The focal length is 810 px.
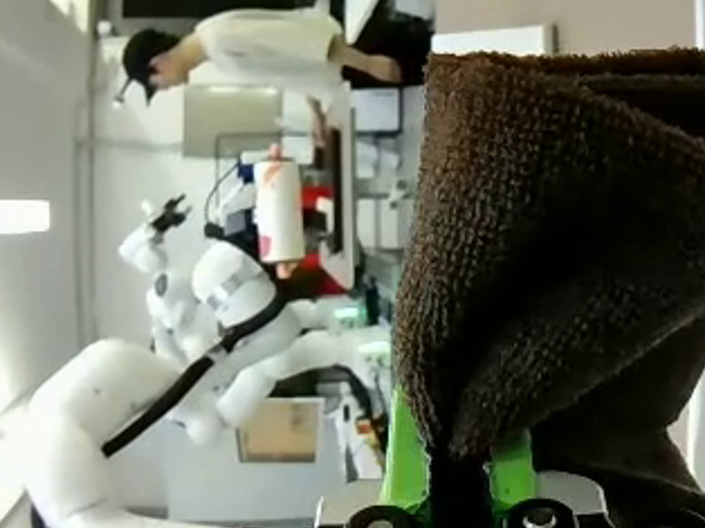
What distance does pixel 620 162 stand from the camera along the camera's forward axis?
12.0 cm

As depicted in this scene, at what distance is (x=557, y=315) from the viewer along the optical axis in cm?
12.7

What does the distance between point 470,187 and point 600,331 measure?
0.102 ft

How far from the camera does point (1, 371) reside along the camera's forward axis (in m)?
3.81

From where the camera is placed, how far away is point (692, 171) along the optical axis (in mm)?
119

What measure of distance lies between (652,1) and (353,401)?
2.60 m

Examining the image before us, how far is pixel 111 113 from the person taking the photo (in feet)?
16.94

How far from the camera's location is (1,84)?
3.89 m

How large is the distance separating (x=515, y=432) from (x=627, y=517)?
1.00 inches

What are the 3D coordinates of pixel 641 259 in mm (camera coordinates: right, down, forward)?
(45, 0, 124)

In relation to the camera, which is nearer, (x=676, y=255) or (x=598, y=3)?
(x=676, y=255)

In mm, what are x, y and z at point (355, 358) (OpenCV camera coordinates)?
(8, 290, 2513)

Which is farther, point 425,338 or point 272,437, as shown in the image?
point 272,437

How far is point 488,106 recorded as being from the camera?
0.12 meters

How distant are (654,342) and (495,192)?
38 mm

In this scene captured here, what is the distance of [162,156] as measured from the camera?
17.068 ft

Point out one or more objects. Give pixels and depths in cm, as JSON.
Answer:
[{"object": "cloth", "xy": [584, 241], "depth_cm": 12.5}]
